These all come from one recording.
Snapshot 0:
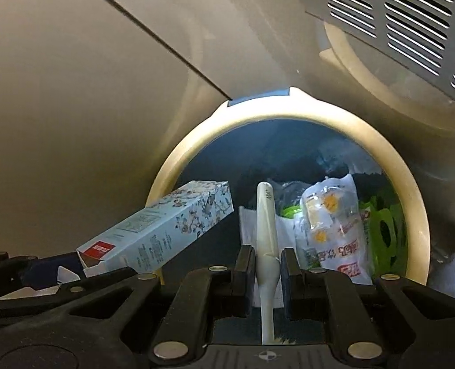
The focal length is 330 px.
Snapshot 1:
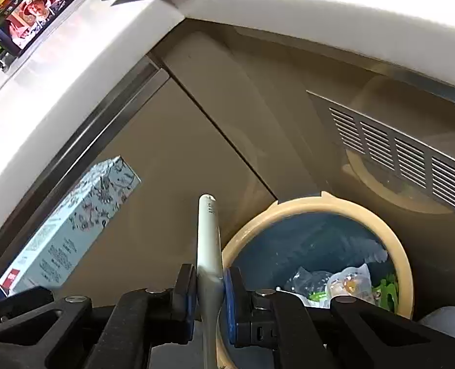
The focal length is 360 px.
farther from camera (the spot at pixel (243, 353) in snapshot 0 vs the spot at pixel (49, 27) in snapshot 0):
spot at pixel (49, 27) in snapshot 0
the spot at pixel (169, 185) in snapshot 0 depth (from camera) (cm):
34
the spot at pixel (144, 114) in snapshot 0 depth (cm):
30
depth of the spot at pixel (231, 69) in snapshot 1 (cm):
41
